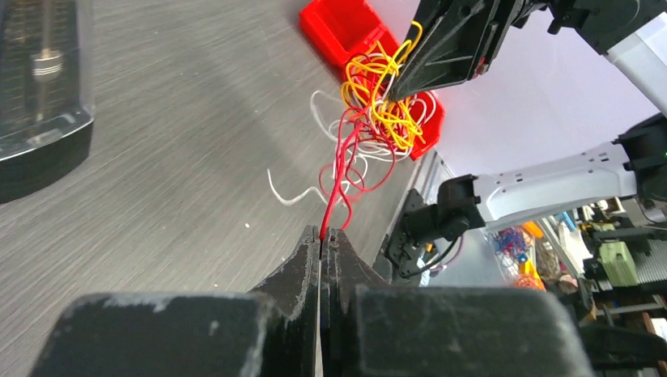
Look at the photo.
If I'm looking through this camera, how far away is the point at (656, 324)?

2.388 m

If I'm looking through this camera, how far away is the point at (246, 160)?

0.452 m

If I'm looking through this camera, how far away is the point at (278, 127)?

0.516 m

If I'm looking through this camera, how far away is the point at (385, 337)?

0.031 m

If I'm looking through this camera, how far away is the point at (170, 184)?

0.367 m

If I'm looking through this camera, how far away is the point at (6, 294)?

0.249 m

